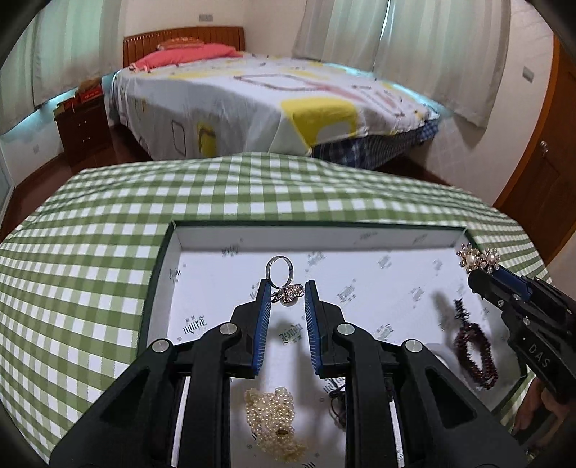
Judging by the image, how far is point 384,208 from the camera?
25.3 cm

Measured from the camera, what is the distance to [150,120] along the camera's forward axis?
70.2cm

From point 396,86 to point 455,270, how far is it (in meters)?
1.56

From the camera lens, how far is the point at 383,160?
805 millimetres

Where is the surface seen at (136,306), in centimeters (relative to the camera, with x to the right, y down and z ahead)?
(-12.6, 6.2, 14.5)

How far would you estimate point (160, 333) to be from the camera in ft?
0.41

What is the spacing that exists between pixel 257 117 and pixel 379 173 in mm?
245

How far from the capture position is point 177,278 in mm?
169

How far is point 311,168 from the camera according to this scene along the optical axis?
334 millimetres

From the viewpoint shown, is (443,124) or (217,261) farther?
(443,124)

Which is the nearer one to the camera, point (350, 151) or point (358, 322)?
point (358, 322)

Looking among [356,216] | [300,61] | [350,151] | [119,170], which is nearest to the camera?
[356,216]

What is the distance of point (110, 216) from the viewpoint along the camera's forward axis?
7.91 inches

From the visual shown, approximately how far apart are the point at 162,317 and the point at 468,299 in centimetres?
30.5

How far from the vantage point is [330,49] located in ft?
4.27

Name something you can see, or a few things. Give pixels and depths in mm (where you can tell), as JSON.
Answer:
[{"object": "green checked cloth", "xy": [90, 252]}, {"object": "pearl bracelet", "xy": [275, 417]}, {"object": "white tray", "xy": [323, 239], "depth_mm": 201}, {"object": "brown door", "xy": [539, 158]}, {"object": "silver ring", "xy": [279, 270]}, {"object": "bed", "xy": [269, 100], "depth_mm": 332}]

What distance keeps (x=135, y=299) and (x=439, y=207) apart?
1.327ft

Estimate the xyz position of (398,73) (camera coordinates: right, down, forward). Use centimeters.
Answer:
(77.2, -110.8, 111.5)
